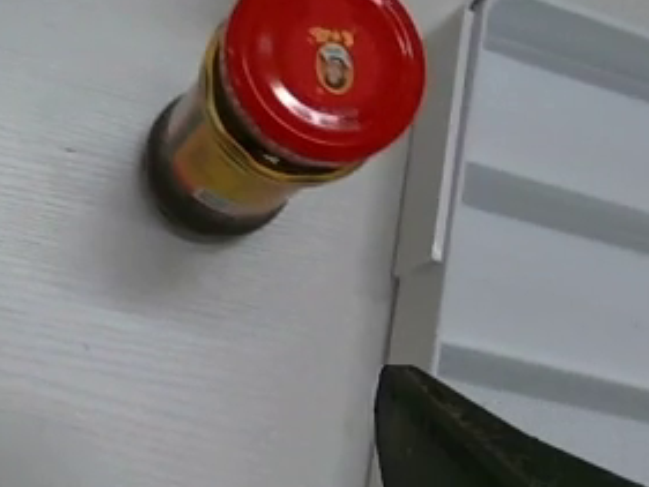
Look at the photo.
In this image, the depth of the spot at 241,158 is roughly 0.297 meters.
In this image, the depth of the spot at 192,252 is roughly 0.395 meters.
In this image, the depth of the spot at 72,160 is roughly 0.382 meters.
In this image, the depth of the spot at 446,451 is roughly 0.115 meters.
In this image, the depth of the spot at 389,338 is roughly 0.423 meters.
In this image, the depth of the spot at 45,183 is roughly 0.375 meters.
